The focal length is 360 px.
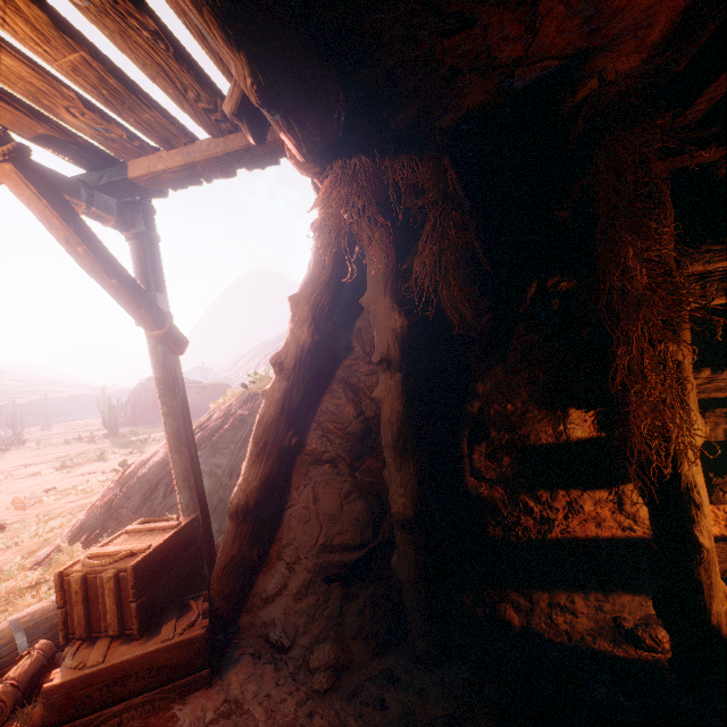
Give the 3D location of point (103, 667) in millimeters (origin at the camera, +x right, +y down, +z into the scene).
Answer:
(-1922, 2250, 2691)

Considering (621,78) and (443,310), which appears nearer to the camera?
(621,78)

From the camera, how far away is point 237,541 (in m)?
3.55

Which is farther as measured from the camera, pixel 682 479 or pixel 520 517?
pixel 520 517

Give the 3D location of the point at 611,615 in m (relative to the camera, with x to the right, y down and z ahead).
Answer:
(2.29, 2.32, 3.35)

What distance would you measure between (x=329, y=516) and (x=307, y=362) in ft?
4.91

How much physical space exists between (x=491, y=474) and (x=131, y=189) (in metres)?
4.30

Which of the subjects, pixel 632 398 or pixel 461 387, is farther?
pixel 461 387

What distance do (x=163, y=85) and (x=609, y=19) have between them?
8.96 feet

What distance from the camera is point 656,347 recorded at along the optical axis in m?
2.40

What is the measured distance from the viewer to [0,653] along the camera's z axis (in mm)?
3371

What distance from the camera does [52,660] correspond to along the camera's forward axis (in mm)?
3252

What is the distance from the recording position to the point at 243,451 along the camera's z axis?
238 inches

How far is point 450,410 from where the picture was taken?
3420 millimetres

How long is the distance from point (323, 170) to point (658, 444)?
3.06 metres

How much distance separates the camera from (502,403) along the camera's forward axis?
11.2ft

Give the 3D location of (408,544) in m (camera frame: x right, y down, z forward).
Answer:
(0.37, 1.51, 3.03)

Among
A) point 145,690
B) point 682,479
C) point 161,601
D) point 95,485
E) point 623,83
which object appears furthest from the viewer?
point 95,485

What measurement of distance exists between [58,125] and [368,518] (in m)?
4.10

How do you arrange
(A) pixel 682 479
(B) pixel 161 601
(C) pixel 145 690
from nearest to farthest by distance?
1. (A) pixel 682 479
2. (C) pixel 145 690
3. (B) pixel 161 601

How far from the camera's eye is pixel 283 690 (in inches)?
113

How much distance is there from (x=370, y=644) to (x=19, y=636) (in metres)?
3.38

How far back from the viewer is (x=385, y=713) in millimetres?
2609
